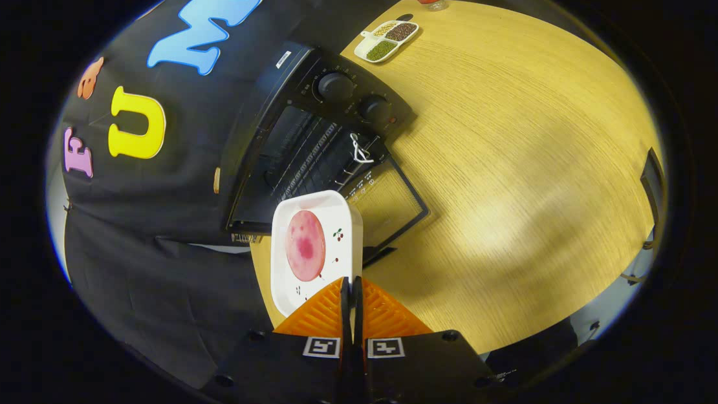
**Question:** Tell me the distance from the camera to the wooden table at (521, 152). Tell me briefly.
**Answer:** About 16.3 cm.

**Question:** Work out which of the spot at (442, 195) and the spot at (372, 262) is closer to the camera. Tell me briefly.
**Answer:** It's the spot at (442, 195).

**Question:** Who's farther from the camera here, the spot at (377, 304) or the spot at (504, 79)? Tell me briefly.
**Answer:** It would be the spot at (504, 79).

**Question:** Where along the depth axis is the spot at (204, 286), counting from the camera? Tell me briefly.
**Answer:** 56.6 cm from the camera.

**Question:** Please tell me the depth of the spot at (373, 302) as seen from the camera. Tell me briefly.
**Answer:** Its depth is about 10.9 cm.

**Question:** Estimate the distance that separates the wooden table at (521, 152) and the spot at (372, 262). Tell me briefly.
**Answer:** It comes to 26.1 cm.

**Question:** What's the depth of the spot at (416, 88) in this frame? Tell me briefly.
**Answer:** Looks like 28.5 cm.

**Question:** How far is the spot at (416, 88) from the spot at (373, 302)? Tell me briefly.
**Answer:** Roughly 34.2 cm.

